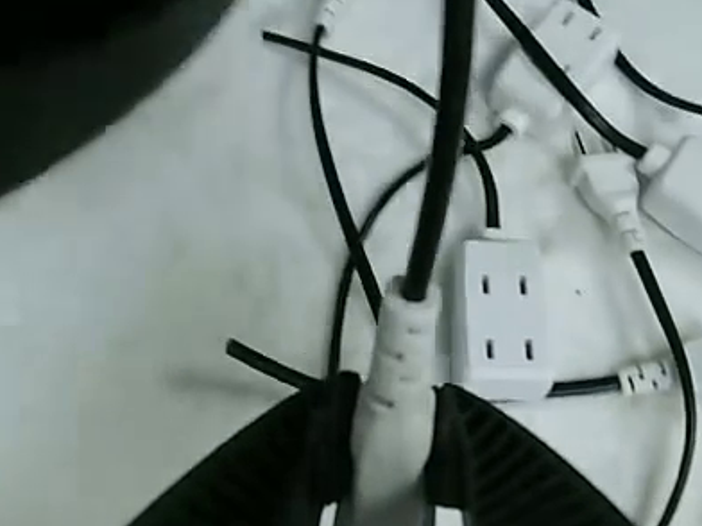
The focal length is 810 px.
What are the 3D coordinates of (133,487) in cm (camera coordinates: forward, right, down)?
(24.2, -6.3, 6.6)

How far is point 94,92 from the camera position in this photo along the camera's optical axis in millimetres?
109

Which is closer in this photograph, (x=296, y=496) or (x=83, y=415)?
(x=296, y=496)

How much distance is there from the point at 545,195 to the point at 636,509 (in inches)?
4.42

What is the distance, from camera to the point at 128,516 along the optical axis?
0.238m

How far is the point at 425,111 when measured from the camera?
31.0cm

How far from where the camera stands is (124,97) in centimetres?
11.4

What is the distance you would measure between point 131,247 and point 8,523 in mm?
92

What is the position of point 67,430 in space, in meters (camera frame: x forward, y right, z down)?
(0.249, -0.084, 0.050)

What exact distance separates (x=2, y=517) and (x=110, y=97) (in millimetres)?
171

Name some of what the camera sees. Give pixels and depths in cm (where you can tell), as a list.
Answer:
- black cord (452, 83)
- white double outlet block (502, 317): 24.8 cm
- pale plug (382, 485): 12.2 cm

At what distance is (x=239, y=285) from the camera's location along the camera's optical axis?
273 mm

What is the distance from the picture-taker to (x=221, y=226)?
0.284m

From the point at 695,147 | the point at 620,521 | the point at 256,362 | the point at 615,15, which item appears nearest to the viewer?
the point at 620,521

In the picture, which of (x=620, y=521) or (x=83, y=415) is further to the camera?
(x=83, y=415)

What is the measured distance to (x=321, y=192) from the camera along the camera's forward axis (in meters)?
0.292

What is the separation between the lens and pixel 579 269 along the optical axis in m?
0.276

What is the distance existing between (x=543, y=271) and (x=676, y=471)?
77mm
